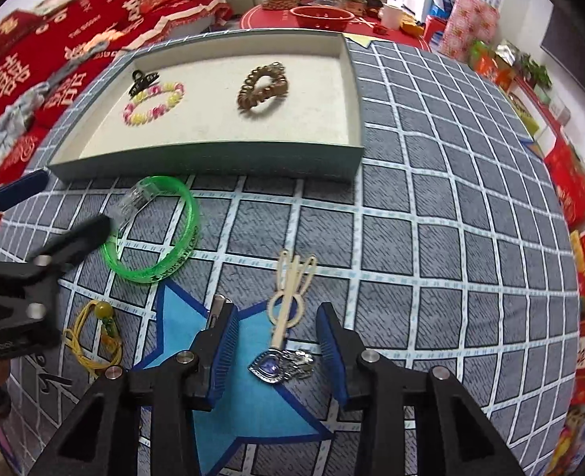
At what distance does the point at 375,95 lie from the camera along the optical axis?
0.21 m

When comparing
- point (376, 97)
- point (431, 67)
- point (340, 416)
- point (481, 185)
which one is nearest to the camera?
point (340, 416)

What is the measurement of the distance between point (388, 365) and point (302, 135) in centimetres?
16.2

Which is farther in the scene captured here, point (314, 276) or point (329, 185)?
point (329, 185)

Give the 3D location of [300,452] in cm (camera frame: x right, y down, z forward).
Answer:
(0.7, 11.4, 9.5)

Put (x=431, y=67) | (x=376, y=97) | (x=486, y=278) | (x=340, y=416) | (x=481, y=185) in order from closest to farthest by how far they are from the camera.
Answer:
(x=340, y=416)
(x=486, y=278)
(x=481, y=185)
(x=376, y=97)
(x=431, y=67)

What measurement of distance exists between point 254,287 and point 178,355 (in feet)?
0.21

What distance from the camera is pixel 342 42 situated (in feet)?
0.69

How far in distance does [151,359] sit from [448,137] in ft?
0.96

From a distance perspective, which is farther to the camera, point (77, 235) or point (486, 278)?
point (486, 278)

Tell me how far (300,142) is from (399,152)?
9.3cm

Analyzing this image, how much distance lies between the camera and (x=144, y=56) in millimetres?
227

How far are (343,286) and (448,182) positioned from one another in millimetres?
121

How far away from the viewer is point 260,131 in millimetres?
179

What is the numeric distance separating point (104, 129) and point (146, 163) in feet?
0.45

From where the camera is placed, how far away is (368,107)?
19.6 cm

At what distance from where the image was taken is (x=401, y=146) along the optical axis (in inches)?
6.93

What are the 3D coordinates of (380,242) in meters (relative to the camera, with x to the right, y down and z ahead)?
(0.054, 0.002, 0.143)

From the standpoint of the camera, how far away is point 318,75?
0.711 ft

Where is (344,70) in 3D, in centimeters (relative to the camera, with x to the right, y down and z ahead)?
(5.5, -16.9, 20.3)

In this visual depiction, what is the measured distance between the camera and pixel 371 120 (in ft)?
0.62

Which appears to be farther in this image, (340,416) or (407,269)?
(407,269)

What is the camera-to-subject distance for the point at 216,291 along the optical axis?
132mm
